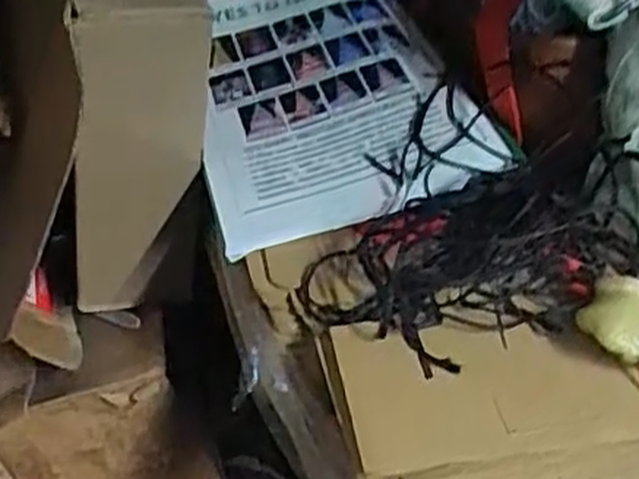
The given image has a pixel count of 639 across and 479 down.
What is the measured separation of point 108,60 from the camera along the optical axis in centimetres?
49.2

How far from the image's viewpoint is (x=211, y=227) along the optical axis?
49.7 cm

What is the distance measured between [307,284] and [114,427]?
0.172 metres

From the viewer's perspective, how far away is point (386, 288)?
16.63 inches

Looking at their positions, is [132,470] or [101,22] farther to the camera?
[132,470]

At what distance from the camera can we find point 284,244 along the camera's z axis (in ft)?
1.482

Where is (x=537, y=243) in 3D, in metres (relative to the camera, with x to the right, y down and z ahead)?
(0.103, 0.002, 0.424)

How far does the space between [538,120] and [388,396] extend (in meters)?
0.183

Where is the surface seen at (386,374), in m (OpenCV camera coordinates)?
(0.029, 0.059, 0.389)

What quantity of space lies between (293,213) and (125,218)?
0.318m

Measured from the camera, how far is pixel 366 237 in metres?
0.443

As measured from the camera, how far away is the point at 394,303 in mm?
414

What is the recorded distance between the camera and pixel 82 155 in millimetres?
630

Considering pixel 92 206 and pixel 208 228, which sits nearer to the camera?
pixel 208 228

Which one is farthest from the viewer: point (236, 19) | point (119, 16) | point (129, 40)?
point (236, 19)

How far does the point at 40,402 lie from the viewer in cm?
51.2

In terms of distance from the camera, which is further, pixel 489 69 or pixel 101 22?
pixel 489 69

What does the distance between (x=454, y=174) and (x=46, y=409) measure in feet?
0.884

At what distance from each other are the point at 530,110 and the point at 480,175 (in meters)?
0.053

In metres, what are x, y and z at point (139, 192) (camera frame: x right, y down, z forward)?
(-0.144, -0.038, 0.707)

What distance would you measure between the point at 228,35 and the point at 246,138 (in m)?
0.132

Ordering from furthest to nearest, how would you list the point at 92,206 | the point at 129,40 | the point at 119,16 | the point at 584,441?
the point at 92,206, the point at 129,40, the point at 119,16, the point at 584,441

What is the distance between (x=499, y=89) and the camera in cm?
47.8
